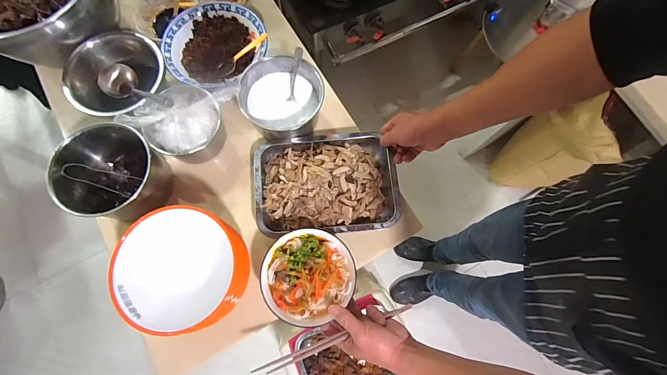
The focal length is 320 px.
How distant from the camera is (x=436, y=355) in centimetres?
42.6

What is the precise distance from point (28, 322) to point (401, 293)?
55.87 inches

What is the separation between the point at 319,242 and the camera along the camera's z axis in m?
0.52

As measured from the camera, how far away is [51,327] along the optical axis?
119.6 cm

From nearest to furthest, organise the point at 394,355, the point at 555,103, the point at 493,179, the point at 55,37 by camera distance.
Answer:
the point at 555,103 → the point at 394,355 → the point at 55,37 → the point at 493,179

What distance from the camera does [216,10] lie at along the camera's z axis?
0.63 metres

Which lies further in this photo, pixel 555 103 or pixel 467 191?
pixel 467 191

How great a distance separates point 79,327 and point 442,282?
4.341 ft

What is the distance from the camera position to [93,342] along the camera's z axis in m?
1.15

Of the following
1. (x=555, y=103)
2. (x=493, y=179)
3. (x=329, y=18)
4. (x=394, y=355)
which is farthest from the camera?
(x=493, y=179)

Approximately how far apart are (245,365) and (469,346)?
2.824 feet

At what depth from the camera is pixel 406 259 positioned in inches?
49.49

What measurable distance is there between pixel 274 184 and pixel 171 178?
20.1cm

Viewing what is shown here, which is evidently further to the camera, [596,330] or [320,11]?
[320,11]

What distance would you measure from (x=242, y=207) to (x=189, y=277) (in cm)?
15.6

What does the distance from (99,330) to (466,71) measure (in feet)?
6.10

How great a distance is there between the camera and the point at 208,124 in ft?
1.82

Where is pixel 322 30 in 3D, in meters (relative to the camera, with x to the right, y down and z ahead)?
(-0.041, -0.581, 1.179)

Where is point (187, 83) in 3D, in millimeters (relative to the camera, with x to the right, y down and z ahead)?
(-271, -194, 592)

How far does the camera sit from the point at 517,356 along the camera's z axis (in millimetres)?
1141

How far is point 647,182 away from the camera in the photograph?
0.37 metres

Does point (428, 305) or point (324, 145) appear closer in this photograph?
point (324, 145)

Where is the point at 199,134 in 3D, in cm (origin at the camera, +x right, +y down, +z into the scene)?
(-23.0, -9.2, 54.9)
